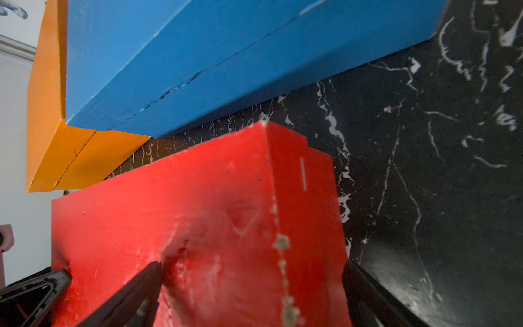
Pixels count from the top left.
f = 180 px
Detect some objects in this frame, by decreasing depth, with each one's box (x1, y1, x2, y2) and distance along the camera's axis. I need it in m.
- orange box: [26, 0, 149, 192], 0.309 m
- blue box: [66, 0, 447, 137], 0.130 m

